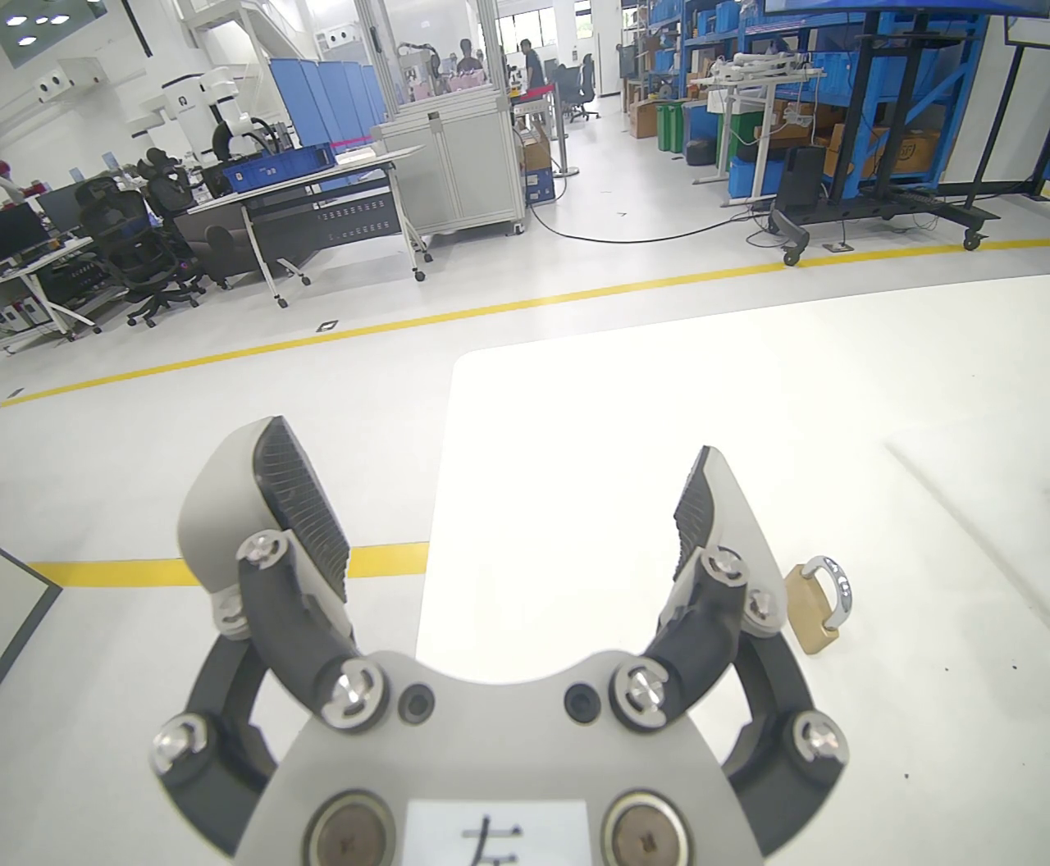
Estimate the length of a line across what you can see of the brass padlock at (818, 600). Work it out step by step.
Actual span: about 4.3 cm
Edge pixels: (803, 565), (835, 639)
Span in pixels = sqrt((835 - 803)^2 + (639 - 565)^2) = 81 px
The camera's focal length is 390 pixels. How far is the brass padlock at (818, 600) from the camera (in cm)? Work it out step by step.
Distance = focal length * actual span / span in pixels = 390 * 4.3 / 81 = 20.7 cm
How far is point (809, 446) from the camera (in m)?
0.333
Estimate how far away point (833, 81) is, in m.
2.134
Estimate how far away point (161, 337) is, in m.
2.974
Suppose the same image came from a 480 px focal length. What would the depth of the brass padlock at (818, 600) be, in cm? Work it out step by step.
Distance = focal length * actual span / span in pixels = 480 * 4.3 / 81 = 25.5 cm
